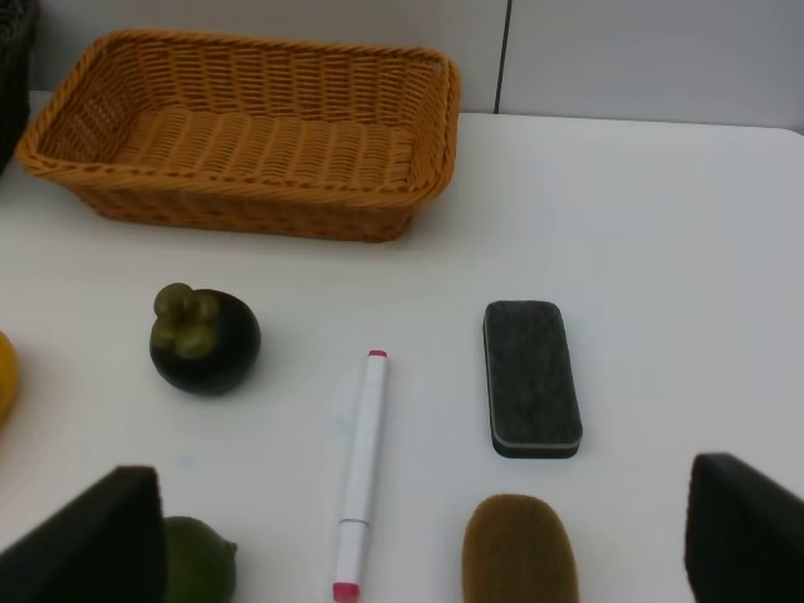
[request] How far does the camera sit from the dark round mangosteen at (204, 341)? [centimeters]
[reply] 41.8
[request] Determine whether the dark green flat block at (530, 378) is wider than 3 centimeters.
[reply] Yes
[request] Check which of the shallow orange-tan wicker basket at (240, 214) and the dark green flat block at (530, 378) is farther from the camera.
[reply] shallow orange-tan wicker basket
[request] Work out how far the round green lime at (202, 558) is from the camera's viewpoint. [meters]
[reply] 0.332
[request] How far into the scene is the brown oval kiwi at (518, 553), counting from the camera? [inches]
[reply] 13.7
